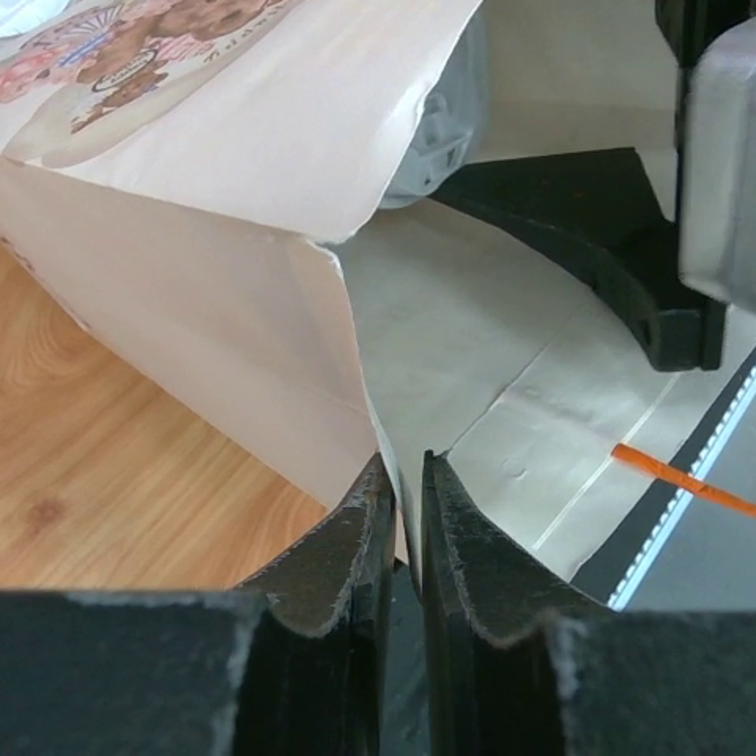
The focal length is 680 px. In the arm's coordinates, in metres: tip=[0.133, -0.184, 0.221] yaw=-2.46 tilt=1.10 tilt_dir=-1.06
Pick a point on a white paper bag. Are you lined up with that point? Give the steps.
White paper bag: at (174, 172)
Going straight down, the gripper lands at: (271, 488)
Offset right in the picture: about -0.053 m
Offset up in the picture: about 0.060 m
Picture right, in the arm's axes = (cos(yaw), sin(yaw)) = (cos(-2.46), sin(-2.46)) = (-0.777, -0.630)
Picture up, in the arm's axes = (-sin(yaw), cos(yaw)) = (0.630, -0.777)
Move = offset right * picture right + offset up * picture up = -0.053 * (-0.777, -0.630) + 0.060 * (0.630, -0.777) = (0.079, -0.013) m
New position = tip + move = (0.133, -0.184) + (0.079, -0.013) = (0.212, -0.197) m
Length of the move = sqrt(0.079^2 + (-0.013)^2) = 0.080 m
Lined up (within 0.02 m)? 0.080 >= 0.02, so no
